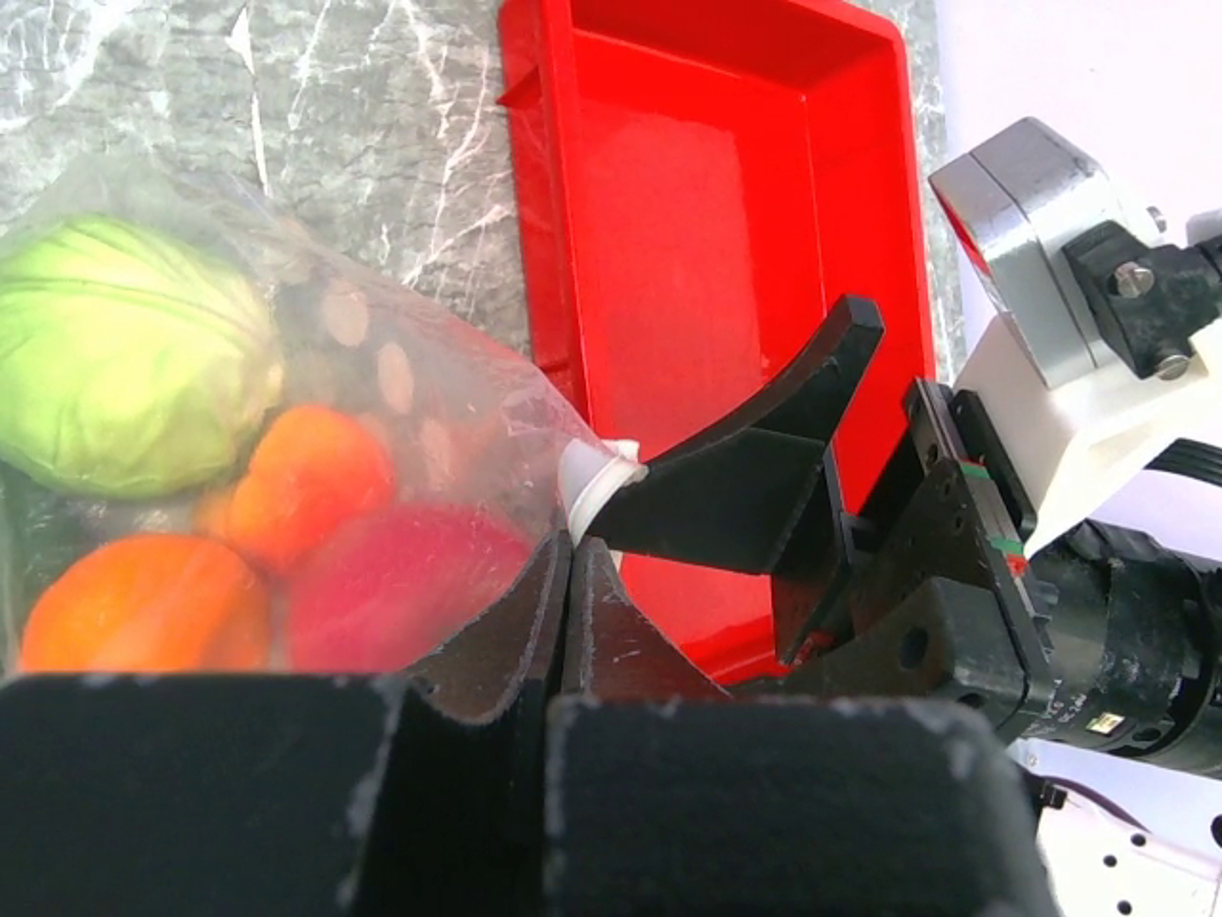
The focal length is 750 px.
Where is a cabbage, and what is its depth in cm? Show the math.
Location: (142, 363)
Edge pixels: (142, 228), (142, 495)
Span in pixels = 495 - 228 = 267 px
Physical span: about 9.1 cm
Distance from the camera = focal length * physical span / span in pixels = 750 * 9.1 / 267 = 25.6 cm
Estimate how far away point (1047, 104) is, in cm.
65.0
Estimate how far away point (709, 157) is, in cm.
49.4
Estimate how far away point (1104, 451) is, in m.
0.141
